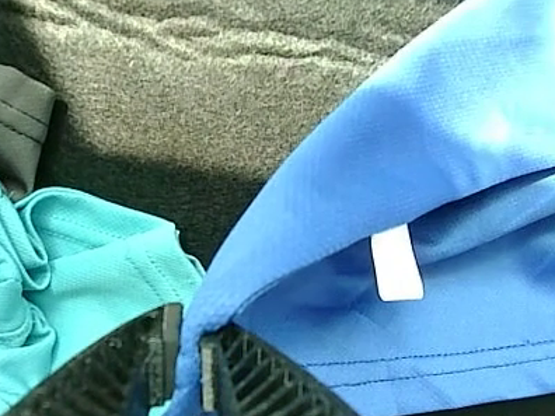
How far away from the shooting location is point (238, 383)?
11.0 centimetres

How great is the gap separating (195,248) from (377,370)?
0.247 ft

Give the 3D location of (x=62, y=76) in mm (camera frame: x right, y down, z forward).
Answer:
(-73, -45, 214)

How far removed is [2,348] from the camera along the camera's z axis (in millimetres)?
209

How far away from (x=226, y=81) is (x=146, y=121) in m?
0.03

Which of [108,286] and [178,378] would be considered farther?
[108,286]

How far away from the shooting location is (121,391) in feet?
0.34

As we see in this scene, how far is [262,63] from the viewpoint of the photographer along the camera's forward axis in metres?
0.21

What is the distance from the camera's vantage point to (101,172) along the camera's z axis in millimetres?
220

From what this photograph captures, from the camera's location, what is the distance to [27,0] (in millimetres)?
209

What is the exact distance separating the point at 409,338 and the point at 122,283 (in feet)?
0.32

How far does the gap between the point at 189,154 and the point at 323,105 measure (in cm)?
4.8

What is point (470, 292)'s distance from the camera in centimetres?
21.1

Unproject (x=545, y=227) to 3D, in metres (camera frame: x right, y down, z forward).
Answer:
(0.084, 0.006, 0.206)

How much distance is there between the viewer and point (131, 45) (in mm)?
212

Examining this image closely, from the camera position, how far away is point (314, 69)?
21.5 centimetres

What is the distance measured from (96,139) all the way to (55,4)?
0.149ft

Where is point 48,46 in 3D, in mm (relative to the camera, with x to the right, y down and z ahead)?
(-77, -54, 212)

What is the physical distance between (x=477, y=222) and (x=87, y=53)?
13.6cm

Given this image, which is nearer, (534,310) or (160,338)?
(160,338)
